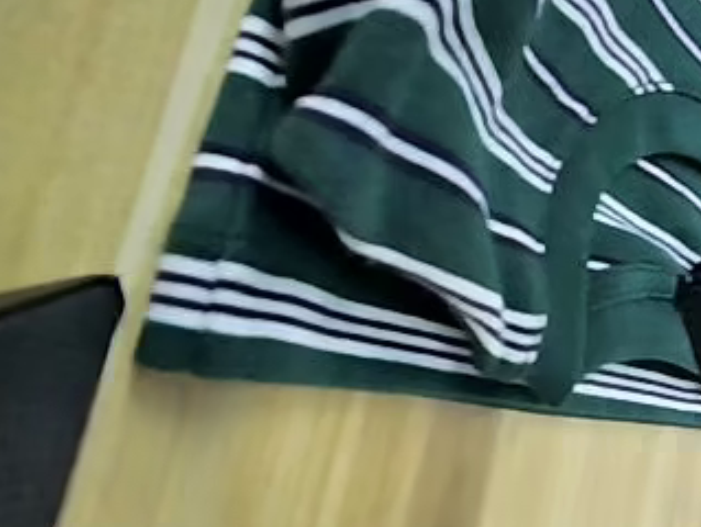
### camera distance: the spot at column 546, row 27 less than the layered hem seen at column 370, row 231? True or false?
False

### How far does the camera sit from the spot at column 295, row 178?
Looks like 0.119 m.

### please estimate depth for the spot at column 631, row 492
The camera is 0.229 m from the spot at column 631, row 492.

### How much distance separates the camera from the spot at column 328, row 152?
The depth is 0.118 m.

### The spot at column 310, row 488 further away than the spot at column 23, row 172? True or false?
True

